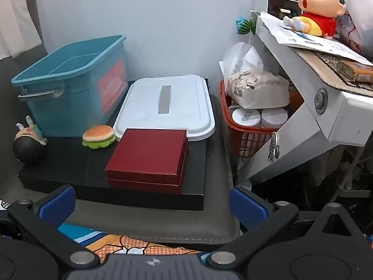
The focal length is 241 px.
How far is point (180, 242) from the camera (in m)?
0.311
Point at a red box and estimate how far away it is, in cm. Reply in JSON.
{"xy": [149, 160], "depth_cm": 34.8}
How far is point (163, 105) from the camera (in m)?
0.517
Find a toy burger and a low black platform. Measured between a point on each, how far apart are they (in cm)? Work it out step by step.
Toy burger: at (98, 136), depth ≈ 43.3 cm
Low black platform: at (79, 171), depth ≈ 40.5 cm
Difference in the image plane ≈ 6.7 cm
Depth difference = 43.3 − 40.5 = 2.8 cm
Total distance = √(difference in the image plane² + depth difference²) = √(6.7² + 2.8²) = 7.3 cm
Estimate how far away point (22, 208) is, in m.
0.079
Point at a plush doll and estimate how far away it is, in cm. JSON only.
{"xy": [315, 10], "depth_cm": 24.0}
